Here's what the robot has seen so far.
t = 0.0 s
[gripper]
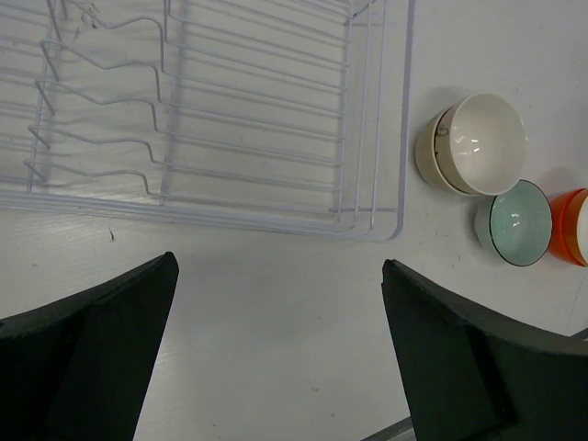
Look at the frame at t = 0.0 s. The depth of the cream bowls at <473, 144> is 46.6cm.
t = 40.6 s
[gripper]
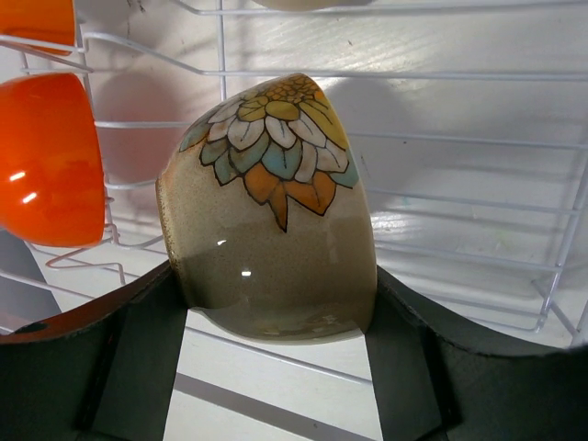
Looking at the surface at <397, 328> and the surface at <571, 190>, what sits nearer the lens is the surface at <397, 328>.
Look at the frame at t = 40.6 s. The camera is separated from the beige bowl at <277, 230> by 10.4cm.
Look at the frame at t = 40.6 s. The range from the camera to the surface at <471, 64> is 18.2cm.
